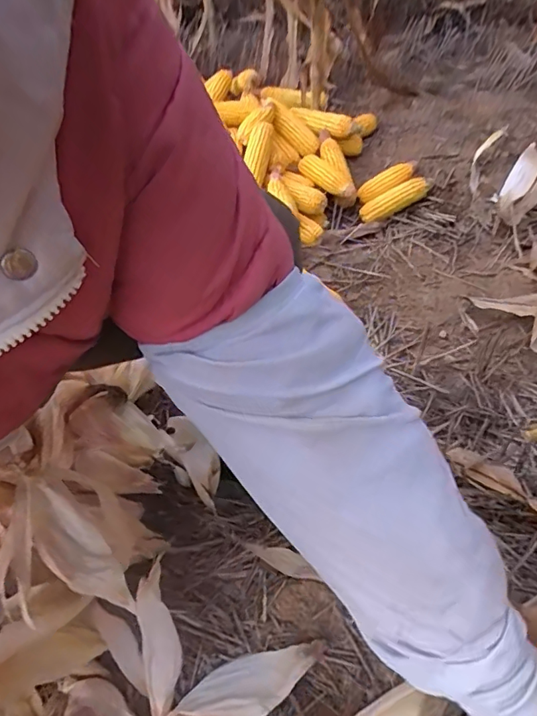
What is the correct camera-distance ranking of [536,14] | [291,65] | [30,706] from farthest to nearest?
[536,14] > [291,65] > [30,706]

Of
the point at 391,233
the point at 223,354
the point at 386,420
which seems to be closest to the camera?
the point at 223,354

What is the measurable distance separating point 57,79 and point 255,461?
23.6cm

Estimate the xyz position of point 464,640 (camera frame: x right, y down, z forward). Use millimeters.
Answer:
(133, 192, 337)

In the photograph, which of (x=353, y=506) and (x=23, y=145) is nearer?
(x=23, y=145)

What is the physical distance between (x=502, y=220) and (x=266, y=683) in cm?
94.4

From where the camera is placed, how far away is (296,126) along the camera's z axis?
1.20m

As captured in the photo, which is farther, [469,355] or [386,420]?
[469,355]

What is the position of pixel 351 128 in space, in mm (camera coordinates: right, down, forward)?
(190, -528, 1140)

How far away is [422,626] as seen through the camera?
341mm

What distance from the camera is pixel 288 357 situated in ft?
0.91

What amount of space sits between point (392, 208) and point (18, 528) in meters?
0.95

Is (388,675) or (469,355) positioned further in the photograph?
(469,355)

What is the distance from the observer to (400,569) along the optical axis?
1.061 ft

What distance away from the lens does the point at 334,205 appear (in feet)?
3.82

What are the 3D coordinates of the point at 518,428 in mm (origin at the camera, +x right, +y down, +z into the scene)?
(389, 110, 771)

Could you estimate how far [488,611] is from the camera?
339 mm

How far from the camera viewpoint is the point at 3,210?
0.16 m

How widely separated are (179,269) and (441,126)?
4.404 ft

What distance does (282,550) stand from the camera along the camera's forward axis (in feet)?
2.14

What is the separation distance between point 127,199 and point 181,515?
1.890ft

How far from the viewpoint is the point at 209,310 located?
0.860 feet

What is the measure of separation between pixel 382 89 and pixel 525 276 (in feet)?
2.56
